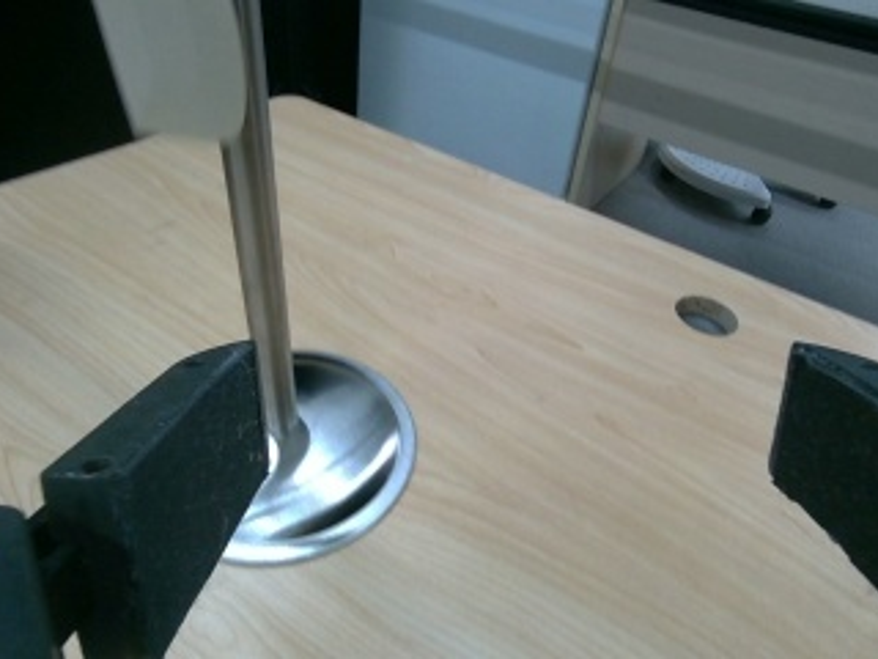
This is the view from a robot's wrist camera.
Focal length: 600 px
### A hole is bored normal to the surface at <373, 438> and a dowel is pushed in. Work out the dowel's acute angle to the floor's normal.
6°

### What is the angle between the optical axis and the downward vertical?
49°

